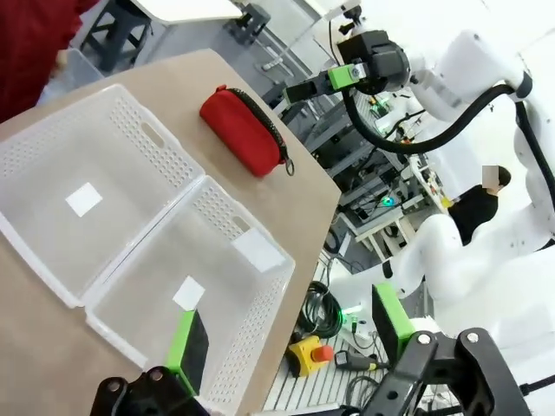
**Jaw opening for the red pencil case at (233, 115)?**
roughly 106 mm

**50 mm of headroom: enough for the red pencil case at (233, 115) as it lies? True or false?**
false

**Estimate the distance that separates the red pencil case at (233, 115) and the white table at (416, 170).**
roughly 2013 mm

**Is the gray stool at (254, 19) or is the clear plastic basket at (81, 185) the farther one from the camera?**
the gray stool

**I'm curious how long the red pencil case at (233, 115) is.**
roughly 207 mm

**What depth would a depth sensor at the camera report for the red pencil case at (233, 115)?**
roughly 633 mm

